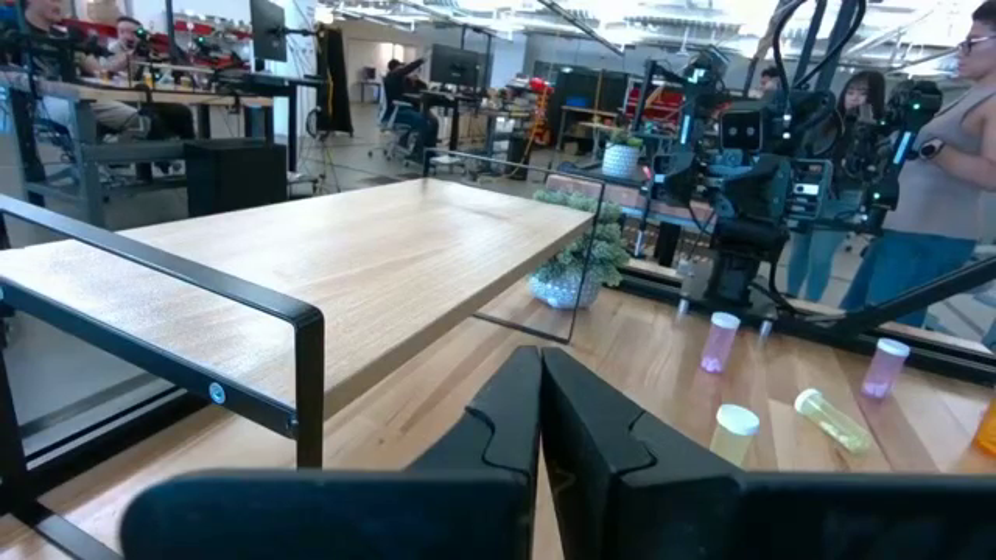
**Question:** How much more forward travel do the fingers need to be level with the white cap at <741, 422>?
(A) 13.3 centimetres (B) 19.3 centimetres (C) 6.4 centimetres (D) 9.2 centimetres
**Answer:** B

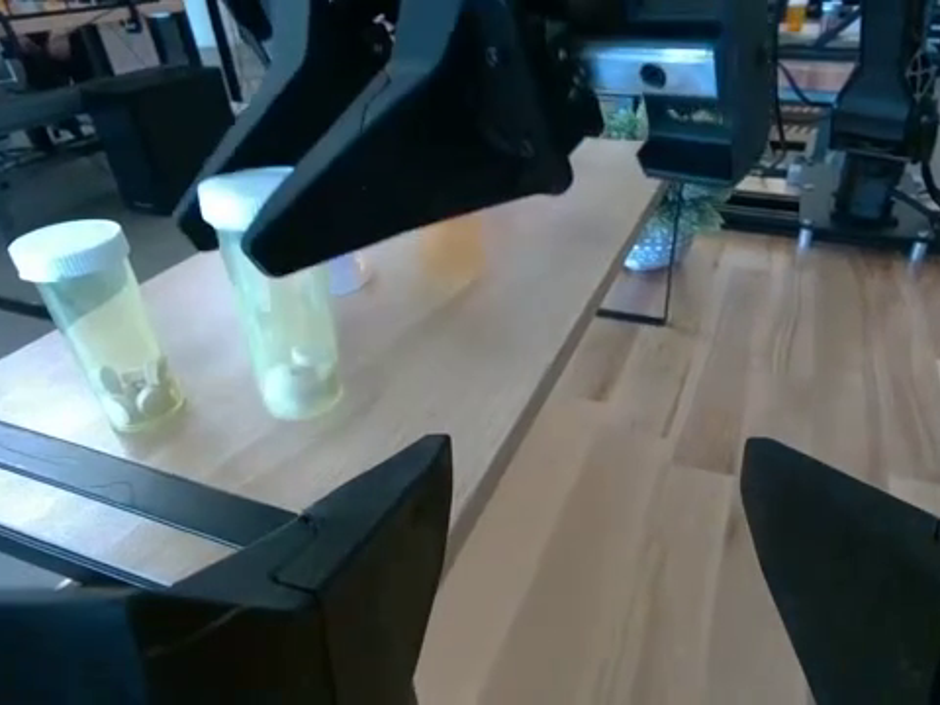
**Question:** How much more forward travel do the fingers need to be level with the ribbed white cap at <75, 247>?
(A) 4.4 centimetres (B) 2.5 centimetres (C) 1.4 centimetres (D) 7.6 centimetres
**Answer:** D

